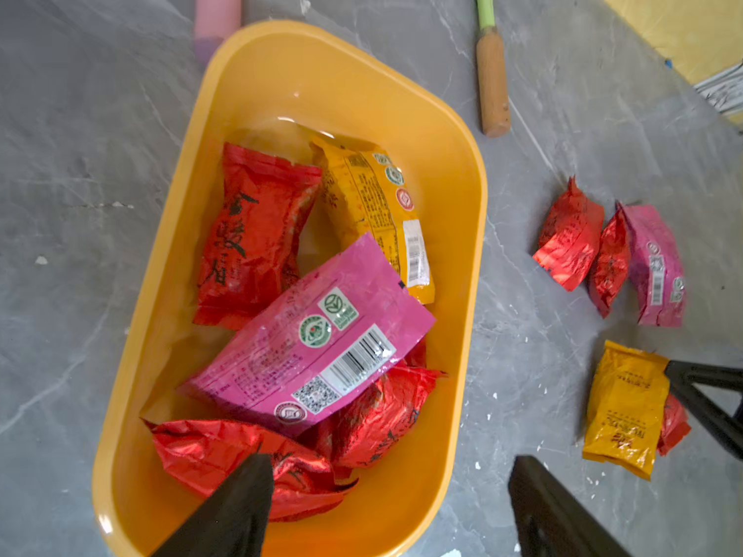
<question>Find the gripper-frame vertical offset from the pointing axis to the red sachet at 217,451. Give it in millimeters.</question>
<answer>down 40 mm</answer>
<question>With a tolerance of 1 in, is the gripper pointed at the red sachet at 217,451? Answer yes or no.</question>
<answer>no</answer>
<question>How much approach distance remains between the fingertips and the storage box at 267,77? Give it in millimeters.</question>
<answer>148 mm</answer>
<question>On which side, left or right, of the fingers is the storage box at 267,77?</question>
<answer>left</answer>
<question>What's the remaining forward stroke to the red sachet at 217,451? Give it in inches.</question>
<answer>1.5 in</answer>
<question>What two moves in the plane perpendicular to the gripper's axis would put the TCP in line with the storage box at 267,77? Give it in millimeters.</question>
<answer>left 64 mm / up 103 mm</answer>
